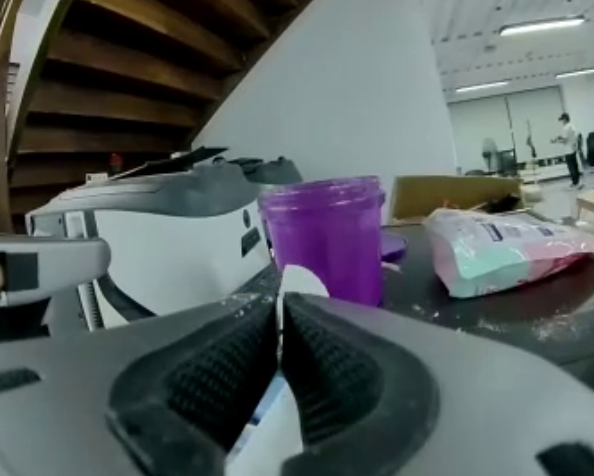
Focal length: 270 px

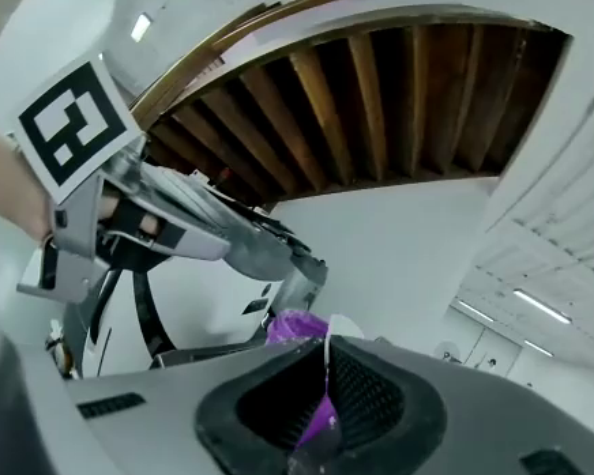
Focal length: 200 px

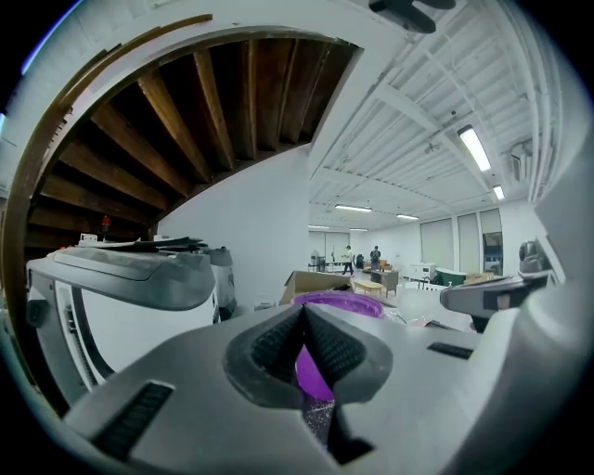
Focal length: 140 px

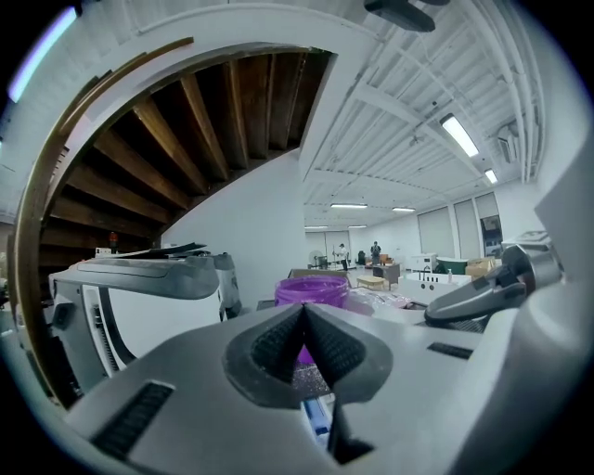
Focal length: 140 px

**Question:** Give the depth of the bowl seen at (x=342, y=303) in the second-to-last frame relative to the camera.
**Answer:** 29.1 centimeters

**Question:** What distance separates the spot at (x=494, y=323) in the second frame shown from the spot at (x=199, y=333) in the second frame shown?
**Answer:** 609.1 centimeters

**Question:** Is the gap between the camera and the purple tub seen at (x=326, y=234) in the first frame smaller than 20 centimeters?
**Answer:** nope

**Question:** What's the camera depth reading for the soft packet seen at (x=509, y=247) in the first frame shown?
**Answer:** 29.6 centimeters

